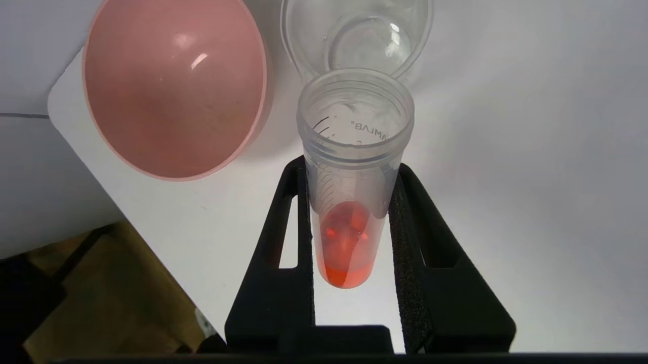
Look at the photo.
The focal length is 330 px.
Query: How much more distant from the viewpoint is the point at (164,346) than the point at (194,148)? Answer in centimetres. Use a full sentence.
Result: The point at (164,346) is farther from the camera than the point at (194,148) by 104.2 centimeters.
Query: What depth does the camera see the point at (232,197) at? Answer in centimetres. Use a full sentence.
Result: The camera's distance to the point at (232,197) comes out to 32.5 centimeters.
Query: What is the depth value of the point at (133,297)? Answer in centimetres. Use a full sentence.
Result: The range from the camera to the point at (133,297) is 132.6 centimeters.
Query: Measured from the camera, is the point at (239,271) farther than the point at (504,271)? True or false?
Result: True
Query: From the camera, how far is the point at (155,163)? Answer in centimetres. Use a full sentence.
Result: The distance from the camera to the point at (155,163) is 25.6 centimeters.
